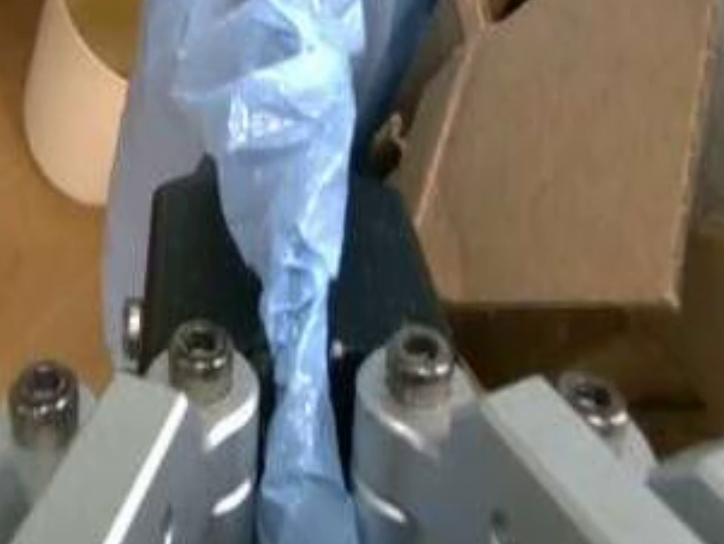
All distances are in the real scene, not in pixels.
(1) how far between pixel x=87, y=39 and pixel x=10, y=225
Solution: The distance from pixel x=87, y=39 to pixel x=10, y=225 is 21.4 centimeters.
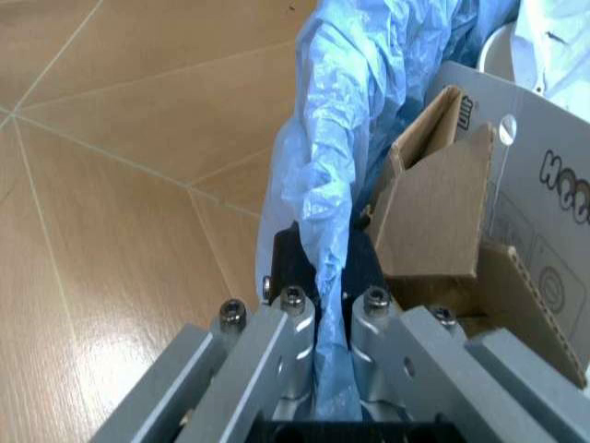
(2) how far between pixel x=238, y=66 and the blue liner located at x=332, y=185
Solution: The distance from pixel x=238, y=66 to the blue liner located at x=332, y=185 is 39.1 centimeters.
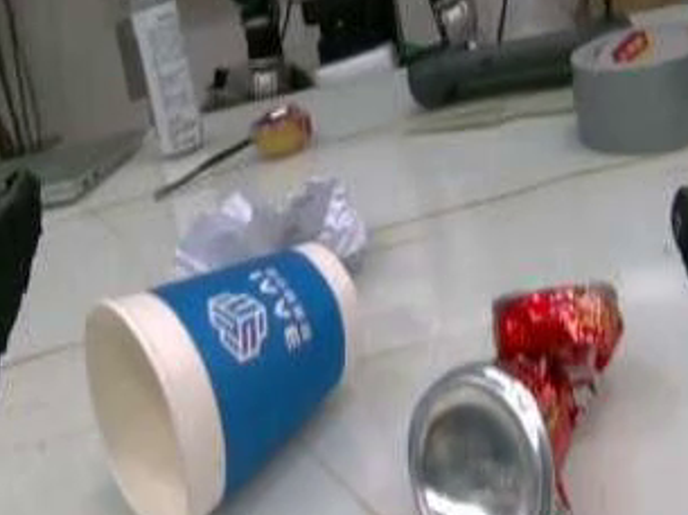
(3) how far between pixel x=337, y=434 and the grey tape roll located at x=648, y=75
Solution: The distance from pixel x=337, y=434 to the grey tape roll located at x=648, y=75 is 30.6 centimeters.
